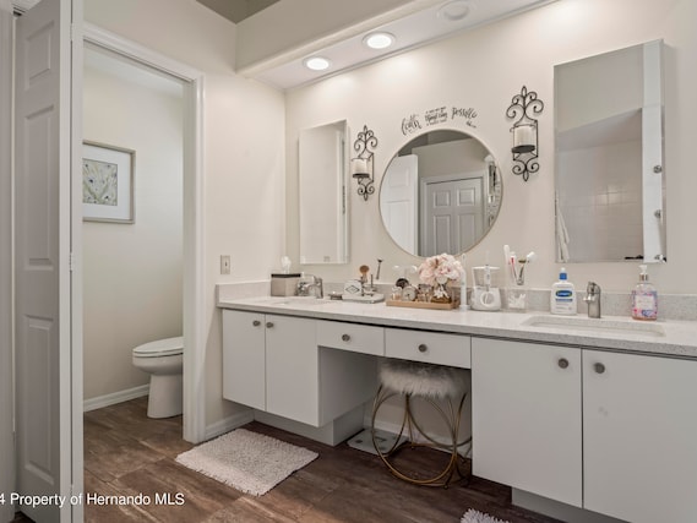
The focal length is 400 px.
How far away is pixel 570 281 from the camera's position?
190 centimetres

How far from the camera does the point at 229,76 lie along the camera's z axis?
2648 mm

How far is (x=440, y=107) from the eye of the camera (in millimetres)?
2297

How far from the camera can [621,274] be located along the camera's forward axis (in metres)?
1.79

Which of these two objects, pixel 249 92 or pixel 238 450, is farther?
pixel 249 92

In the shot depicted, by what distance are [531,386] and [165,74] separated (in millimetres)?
2505

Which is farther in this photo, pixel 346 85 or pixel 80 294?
pixel 346 85

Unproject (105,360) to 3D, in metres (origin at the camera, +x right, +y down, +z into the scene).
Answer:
(-1.86, 0.76, 3.06)

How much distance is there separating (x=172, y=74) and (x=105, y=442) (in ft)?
7.36

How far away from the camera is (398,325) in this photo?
71.3 inches

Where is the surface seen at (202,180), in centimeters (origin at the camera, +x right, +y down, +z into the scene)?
(-90, -50, 245)

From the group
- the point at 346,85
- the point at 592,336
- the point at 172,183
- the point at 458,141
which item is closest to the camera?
the point at 592,336

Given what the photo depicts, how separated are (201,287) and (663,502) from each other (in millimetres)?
2336

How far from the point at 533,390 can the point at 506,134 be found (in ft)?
4.29

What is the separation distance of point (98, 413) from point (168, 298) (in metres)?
1.02

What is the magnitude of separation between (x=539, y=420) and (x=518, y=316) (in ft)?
1.66

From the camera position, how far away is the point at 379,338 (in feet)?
6.13

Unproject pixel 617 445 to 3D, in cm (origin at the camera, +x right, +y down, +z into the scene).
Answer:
(91, 62, 133)

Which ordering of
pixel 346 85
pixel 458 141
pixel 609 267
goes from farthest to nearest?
1. pixel 346 85
2. pixel 458 141
3. pixel 609 267

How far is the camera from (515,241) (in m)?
2.06

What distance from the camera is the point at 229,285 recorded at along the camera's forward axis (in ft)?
8.47

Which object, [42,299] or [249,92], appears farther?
[249,92]

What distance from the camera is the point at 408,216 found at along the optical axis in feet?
7.93
